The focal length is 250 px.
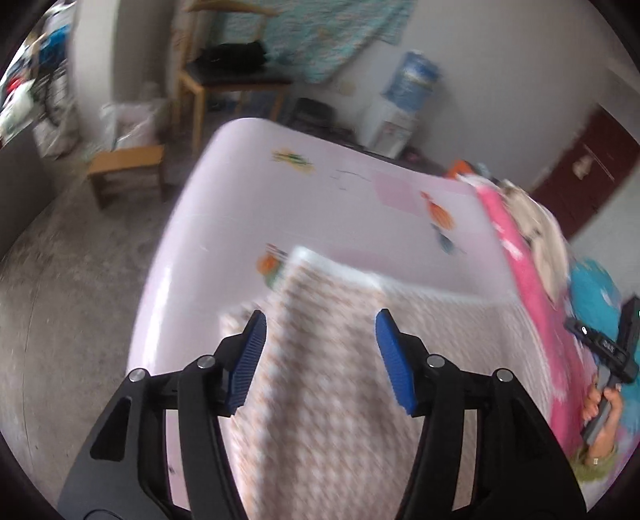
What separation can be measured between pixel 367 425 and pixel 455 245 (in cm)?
35.7

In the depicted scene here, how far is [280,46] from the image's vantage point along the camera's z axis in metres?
1.019

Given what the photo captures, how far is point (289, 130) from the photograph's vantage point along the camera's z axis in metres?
0.404

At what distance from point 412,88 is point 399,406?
1.551 m

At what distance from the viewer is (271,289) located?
233 mm

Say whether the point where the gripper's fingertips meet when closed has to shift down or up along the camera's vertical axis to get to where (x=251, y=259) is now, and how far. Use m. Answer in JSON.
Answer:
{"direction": "up", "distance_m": 0.031}

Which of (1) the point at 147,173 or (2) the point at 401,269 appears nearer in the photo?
(2) the point at 401,269

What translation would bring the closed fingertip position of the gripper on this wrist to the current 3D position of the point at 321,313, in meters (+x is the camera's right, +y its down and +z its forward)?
(0.000, 0.011, 0.064)

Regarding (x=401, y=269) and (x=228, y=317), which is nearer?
(x=228, y=317)

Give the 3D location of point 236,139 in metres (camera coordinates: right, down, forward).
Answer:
(-0.136, -0.186, 0.344)

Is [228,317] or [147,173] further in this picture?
[147,173]

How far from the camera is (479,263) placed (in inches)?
15.42

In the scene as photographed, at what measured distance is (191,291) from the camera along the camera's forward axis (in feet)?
0.657

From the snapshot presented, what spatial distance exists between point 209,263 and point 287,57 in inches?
56.86

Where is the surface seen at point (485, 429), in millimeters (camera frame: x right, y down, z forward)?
(49, 52, 48)

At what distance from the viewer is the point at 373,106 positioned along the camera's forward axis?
138.1 cm

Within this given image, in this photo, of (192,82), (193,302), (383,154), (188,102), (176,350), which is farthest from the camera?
(383,154)

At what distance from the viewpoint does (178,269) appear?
0.208 metres

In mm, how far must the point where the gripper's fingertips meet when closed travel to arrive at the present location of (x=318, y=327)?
60

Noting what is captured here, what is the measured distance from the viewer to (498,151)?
1663mm

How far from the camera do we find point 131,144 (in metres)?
0.717

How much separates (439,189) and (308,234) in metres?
0.359

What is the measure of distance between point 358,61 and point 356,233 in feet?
4.758

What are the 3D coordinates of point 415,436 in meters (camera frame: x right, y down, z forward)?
(0.075, 0.143, 0.146)

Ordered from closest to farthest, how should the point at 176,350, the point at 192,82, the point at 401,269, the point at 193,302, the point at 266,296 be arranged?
1. the point at 176,350
2. the point at 193,302
3. the point at 266,296
4. the point at 401,269
5. the point at 192,82

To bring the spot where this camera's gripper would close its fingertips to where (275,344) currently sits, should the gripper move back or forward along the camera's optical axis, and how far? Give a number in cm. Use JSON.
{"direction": "forward", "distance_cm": 3.0}

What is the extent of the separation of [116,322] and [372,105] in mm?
1749
